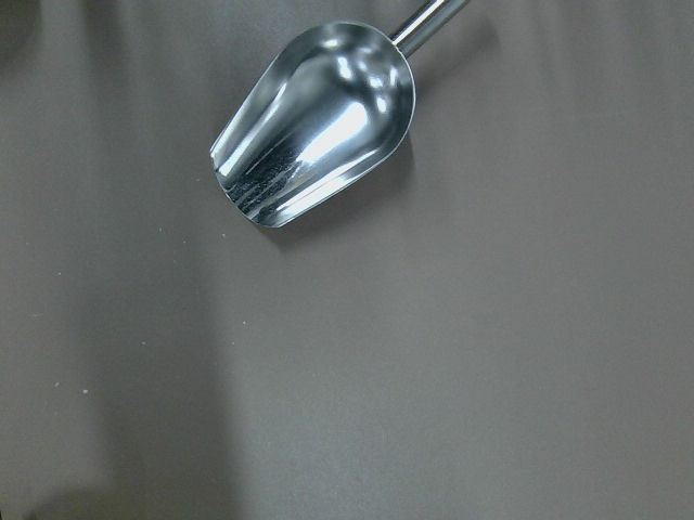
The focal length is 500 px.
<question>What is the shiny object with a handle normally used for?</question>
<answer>Scooping loose items</answer>
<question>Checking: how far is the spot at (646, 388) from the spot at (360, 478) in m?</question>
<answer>about 0.221 metres</answer>
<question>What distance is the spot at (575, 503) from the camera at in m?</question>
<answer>about 0.365 metres</answer>
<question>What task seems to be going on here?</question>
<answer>It isn't clear, but the gripper may be about to pick up the scoop lying on the surface.</answer>
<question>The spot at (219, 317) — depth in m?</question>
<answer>about 0.351 metres</answer>
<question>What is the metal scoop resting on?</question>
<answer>A plain grey surface</answer>
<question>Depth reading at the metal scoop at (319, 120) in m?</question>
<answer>about 0.327 metres</answer>
